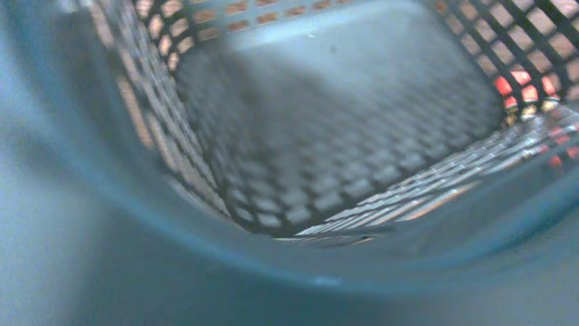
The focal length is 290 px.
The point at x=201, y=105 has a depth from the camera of 0.31 m.
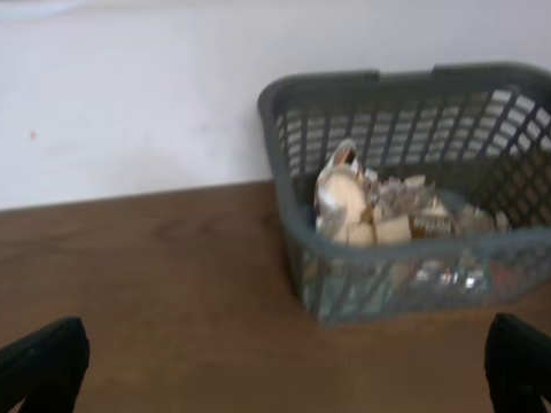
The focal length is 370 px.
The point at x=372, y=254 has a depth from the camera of 0.35 m.
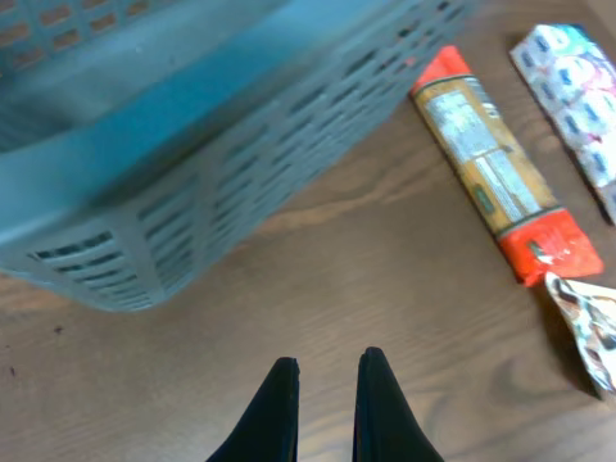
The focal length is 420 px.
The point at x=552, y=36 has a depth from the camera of 0.50 m.
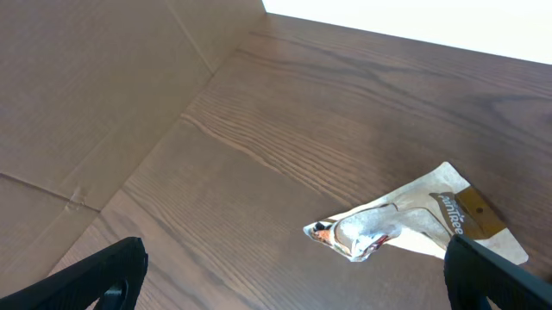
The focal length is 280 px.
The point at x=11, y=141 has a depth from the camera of 0.40 m.
